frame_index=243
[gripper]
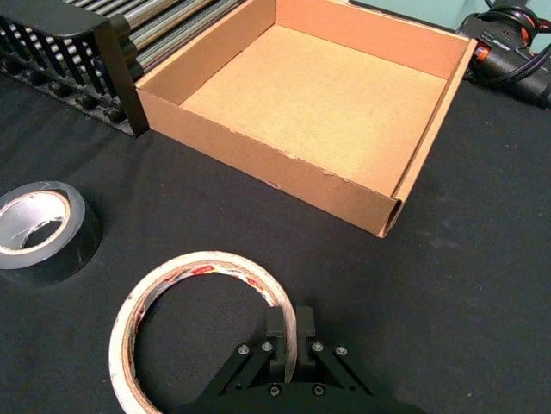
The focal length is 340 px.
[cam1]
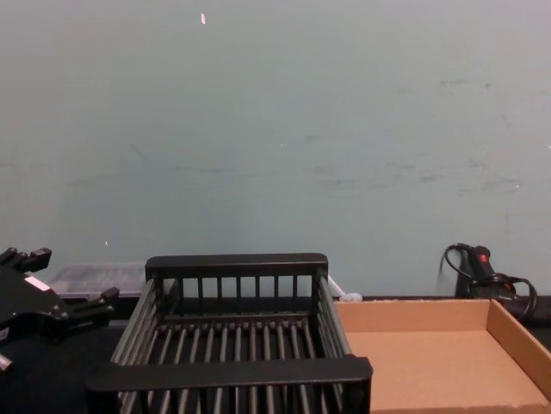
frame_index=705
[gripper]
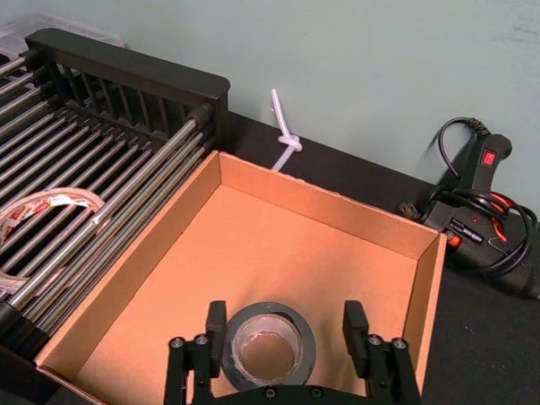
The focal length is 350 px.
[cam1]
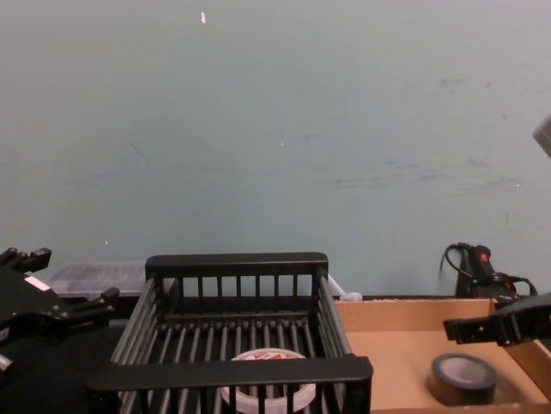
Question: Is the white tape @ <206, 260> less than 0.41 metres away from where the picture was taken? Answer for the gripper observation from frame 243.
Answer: Yep.

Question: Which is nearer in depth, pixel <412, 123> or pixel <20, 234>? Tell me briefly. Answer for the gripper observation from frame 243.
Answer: Pixel <20, 234> is closest.

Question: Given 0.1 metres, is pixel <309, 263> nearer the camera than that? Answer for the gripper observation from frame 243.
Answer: Nope.

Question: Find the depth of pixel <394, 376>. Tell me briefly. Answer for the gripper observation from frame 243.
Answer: It's about 0.170 metres away.

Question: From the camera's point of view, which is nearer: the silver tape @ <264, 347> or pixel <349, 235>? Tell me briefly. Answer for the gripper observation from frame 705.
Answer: The silver tape @ <264, 347> is in front.

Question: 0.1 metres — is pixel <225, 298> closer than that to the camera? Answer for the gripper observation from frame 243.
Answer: Nope.

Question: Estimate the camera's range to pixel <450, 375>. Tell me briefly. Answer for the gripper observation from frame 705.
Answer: Pixel <450, 375> sits about 0.230 metres away.

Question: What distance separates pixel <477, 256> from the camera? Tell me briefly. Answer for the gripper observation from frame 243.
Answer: 0.209 metres, roughly.

